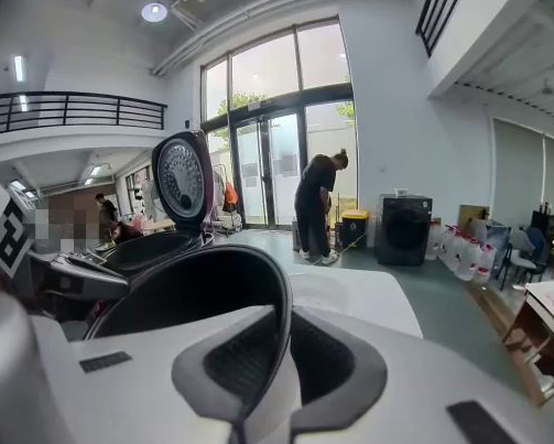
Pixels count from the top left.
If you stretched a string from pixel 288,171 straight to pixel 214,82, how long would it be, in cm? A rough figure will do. They're about 308 cm apart.
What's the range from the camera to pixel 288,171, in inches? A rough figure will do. 124 in from the camera.
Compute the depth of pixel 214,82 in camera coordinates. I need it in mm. Depth: 3315 mm.
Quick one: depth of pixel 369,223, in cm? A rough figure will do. That's 232 cm.
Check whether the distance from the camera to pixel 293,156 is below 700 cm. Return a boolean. True
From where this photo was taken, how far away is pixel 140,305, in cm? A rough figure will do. I'd say 18 cm.
